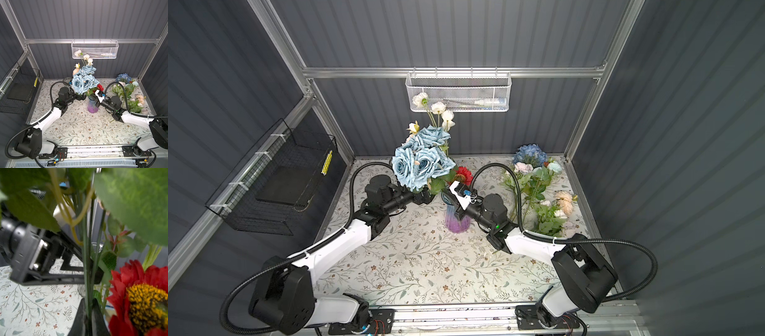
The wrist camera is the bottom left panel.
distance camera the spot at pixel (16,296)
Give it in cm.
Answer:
38.3
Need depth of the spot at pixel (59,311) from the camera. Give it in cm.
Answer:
35.5
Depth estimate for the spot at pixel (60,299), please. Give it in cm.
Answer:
39.7
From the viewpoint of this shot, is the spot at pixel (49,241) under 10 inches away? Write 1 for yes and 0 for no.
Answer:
1
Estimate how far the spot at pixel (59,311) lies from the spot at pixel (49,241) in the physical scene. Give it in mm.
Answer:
338
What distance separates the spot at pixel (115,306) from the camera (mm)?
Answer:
86
